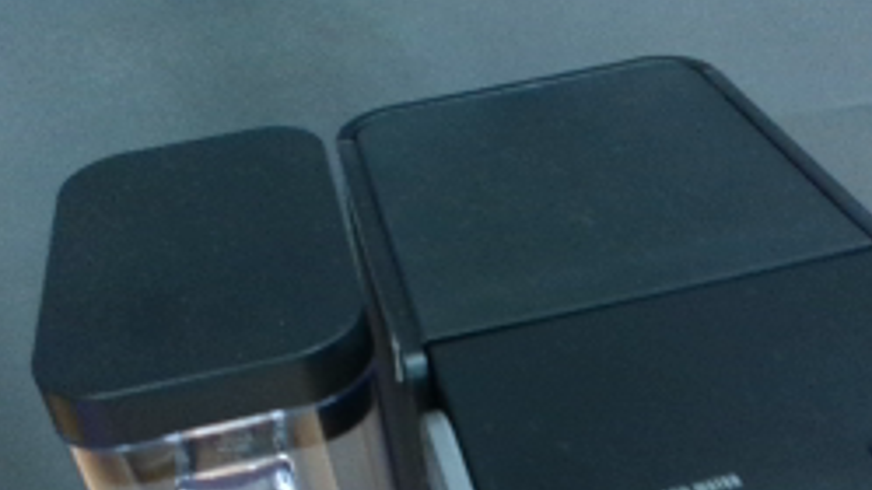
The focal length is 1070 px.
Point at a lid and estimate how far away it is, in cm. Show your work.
Position in the image: (204, 292)
Edges: (40, 318), (348, 250)
Size in the image = √((348 − 40)² + (318 − 250)²) = 315 px
Physical size ≈ 7.5 cm
Depth = focal length × physical size / size in the image = 1070 × 7.5 / 315 = 25.5 cm
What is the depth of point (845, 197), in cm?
26.8
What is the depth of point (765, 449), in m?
0.201
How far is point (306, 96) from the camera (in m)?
0.460
